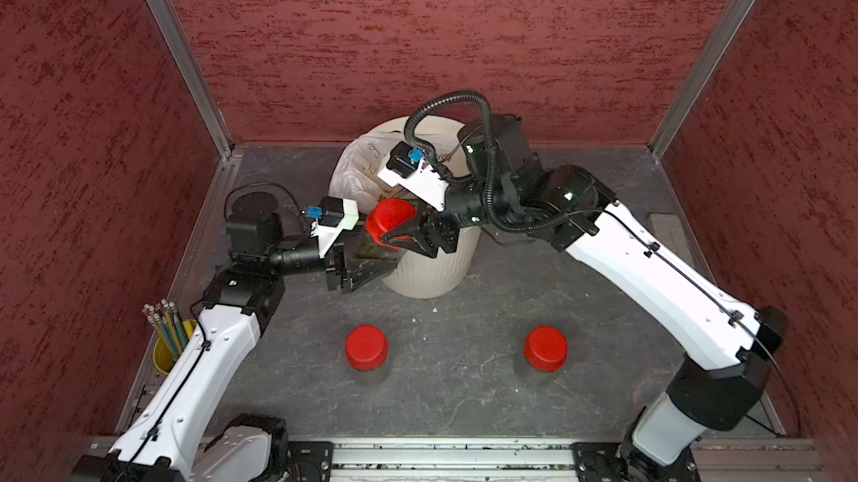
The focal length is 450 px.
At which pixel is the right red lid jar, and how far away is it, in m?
(547, 347), 0.770 m
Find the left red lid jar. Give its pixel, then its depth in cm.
(368, 348), 76.0 cm
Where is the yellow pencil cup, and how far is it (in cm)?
(163, 314), 73.8 cm
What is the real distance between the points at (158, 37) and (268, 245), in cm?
65.1
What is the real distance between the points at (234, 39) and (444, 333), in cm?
79.5
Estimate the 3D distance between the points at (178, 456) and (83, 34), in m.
0.692
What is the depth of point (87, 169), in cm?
76.1
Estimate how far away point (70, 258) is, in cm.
72.3
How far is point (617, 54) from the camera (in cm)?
104.4
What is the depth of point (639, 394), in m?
0.840
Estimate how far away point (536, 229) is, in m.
0.461
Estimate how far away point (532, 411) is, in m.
0.818
